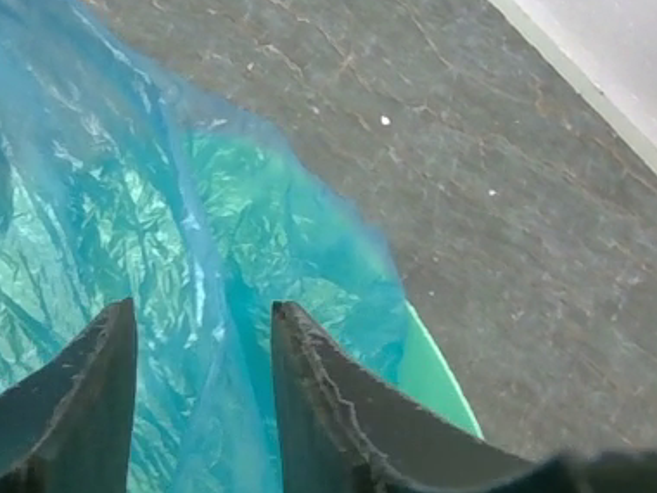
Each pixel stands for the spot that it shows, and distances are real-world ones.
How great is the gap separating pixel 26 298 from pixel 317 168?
38.8cm

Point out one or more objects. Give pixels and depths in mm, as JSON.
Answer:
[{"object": "bag", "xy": [70, 213], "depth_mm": 190}, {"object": "bin", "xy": [438, 372], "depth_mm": 269}]

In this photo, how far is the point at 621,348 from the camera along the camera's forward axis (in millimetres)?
595

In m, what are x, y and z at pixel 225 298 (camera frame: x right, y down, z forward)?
(-0.030, 0.015, 0.213)

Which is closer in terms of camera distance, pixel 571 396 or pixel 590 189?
pixel 571 396

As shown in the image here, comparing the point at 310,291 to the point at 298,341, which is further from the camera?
the point at 310,291

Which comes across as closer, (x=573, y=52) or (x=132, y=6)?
(x=132, y=6)

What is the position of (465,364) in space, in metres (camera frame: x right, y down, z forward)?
(0.095, 0.084, 0.556)

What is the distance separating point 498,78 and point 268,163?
0.417 m

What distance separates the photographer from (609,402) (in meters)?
0.581

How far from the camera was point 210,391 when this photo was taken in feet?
0.667

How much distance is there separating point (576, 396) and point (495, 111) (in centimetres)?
22.5

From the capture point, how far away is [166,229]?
0.208 metres

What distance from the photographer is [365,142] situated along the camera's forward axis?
0.578 metres

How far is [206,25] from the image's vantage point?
565 millimetres

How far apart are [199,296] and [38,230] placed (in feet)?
0.156

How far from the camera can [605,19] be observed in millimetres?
620

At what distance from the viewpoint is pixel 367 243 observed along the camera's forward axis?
26.4cm
